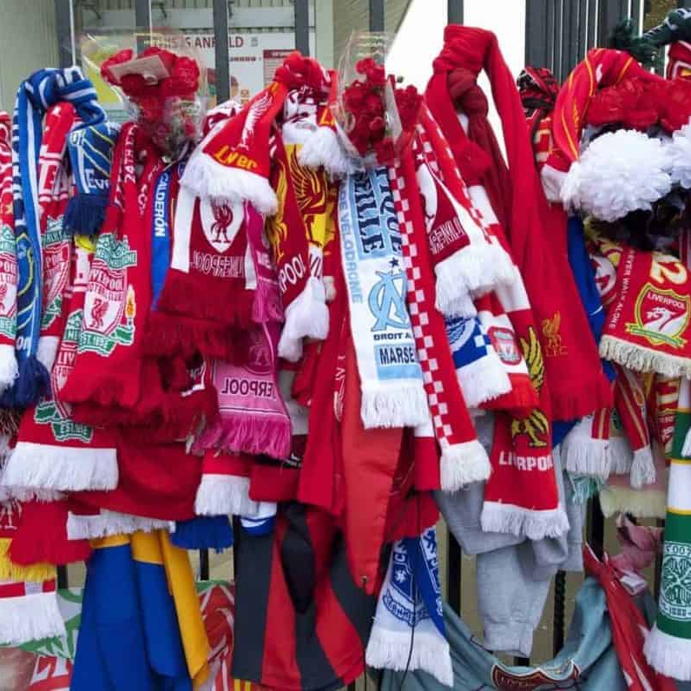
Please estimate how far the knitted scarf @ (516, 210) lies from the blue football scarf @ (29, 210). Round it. 0.8 m
